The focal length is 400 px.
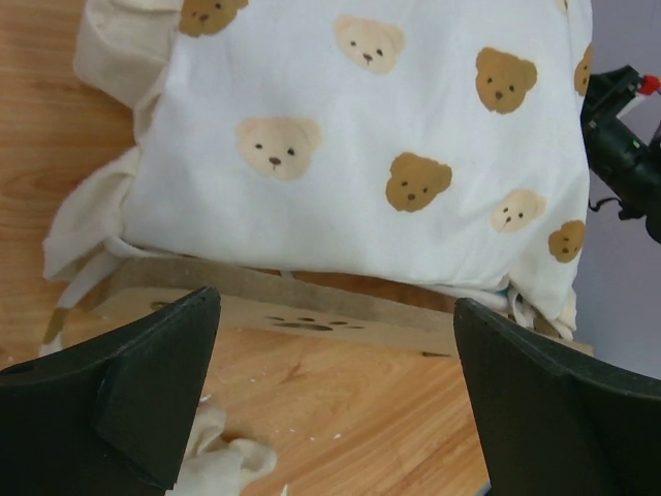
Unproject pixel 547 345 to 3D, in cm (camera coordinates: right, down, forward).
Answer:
(5.1, 2.3, 9.7)

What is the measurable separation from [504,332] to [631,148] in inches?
18.31

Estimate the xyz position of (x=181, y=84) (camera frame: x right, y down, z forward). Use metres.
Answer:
(-0.066, -0.071, 0.170)

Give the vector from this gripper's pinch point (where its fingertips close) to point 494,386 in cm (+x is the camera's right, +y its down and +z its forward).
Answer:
(4.3, 1.8, -4.1)

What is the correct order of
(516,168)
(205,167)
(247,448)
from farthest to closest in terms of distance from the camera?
(247,448) → (516,168) → (205,167)

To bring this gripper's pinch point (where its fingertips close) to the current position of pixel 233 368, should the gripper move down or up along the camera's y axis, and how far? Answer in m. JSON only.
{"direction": "down", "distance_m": 0.070}

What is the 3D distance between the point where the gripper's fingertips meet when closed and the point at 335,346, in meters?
0.227

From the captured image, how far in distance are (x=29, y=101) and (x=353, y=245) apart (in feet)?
0.759

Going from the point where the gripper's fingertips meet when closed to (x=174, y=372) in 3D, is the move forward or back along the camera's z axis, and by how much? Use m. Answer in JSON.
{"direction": "back", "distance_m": 0.039}

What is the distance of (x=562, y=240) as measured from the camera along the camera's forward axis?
292mm

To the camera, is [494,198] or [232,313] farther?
[494,198]

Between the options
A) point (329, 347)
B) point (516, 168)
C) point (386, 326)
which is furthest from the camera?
point (329, 347)

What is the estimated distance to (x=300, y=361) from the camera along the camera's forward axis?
34.1 centimetres

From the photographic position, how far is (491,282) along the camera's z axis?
0.301m

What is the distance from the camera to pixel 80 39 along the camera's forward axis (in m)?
0.213

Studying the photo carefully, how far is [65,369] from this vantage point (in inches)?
2.89

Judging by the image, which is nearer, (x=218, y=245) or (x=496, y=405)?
(x=496, y=405)

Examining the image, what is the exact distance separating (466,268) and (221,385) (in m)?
0.195

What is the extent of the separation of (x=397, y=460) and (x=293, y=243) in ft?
0.949

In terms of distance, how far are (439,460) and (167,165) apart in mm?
397

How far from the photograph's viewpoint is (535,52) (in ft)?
0.769

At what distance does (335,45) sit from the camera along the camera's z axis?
0.183 meters

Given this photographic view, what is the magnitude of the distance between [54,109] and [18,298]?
0.410 feet

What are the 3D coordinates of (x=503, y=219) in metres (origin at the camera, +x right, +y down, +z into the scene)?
(0.106, -0.020, 0.255)

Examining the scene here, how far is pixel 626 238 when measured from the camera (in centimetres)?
64.7

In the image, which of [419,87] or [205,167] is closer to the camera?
[205,167]

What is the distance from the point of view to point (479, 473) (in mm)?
453
